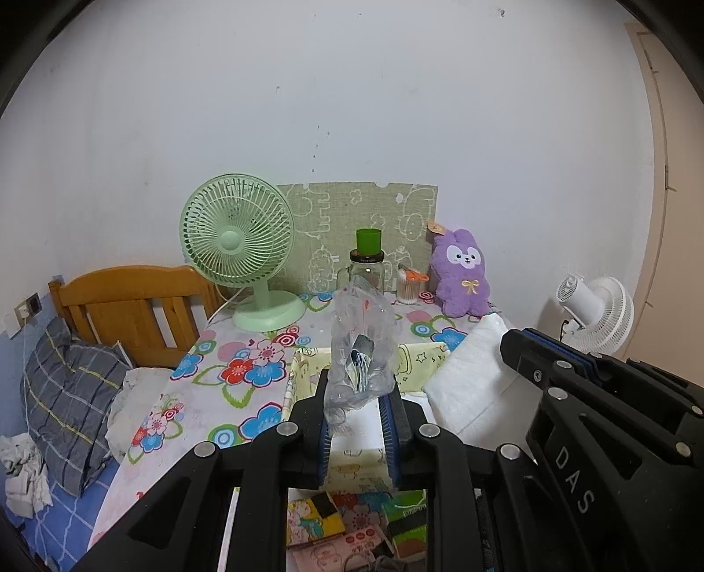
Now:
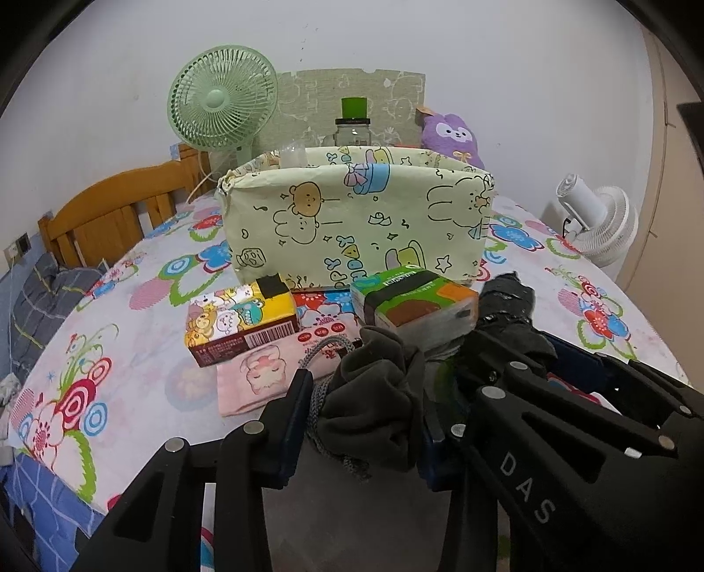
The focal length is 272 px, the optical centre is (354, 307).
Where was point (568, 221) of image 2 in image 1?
[566, 322]
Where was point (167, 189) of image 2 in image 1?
[183, 294]
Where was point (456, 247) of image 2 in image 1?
hidden
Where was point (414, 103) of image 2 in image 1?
[425, 218]
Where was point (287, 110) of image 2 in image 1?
[300, 226]
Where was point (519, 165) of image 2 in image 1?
[523, 268]
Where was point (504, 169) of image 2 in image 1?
[509, 275]
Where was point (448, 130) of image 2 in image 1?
[458, 255]
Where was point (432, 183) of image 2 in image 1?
hidden
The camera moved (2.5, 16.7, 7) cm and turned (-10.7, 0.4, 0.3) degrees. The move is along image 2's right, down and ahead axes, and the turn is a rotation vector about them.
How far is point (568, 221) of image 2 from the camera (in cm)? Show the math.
Match in image 1: (566, 322)
Lens distortion: too large to triangulate
Depth by eye ≈ 56.0 cm
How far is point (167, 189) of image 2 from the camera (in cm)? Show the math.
Match in image 1: (183, 294)
Lens distortion: too large to triangulate
Depth by eye ≈ 56.0 cm
